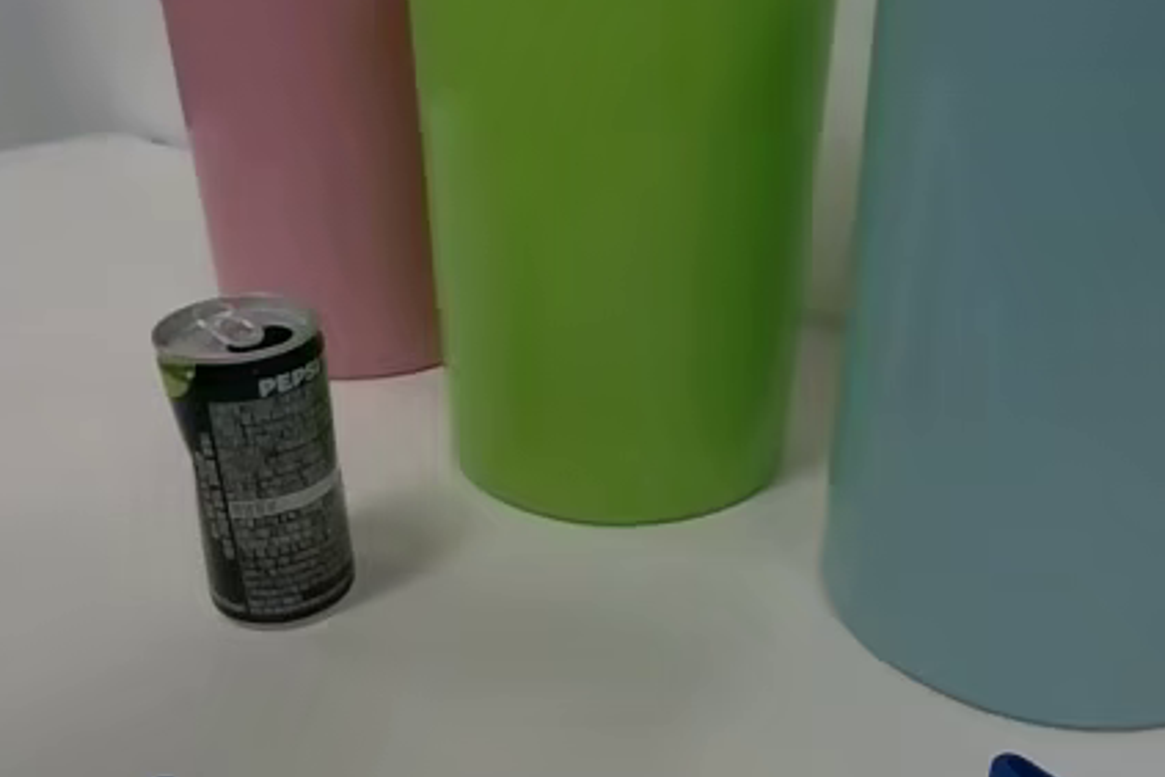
how wide the can at [257, 458] is in centimeters?

4.6 cm.

What distance separates the can at [257, 458] from the camera in centimeters?

34.1 cm.

The can at [257, 458] — real length in centimeters?

11.3 cm.

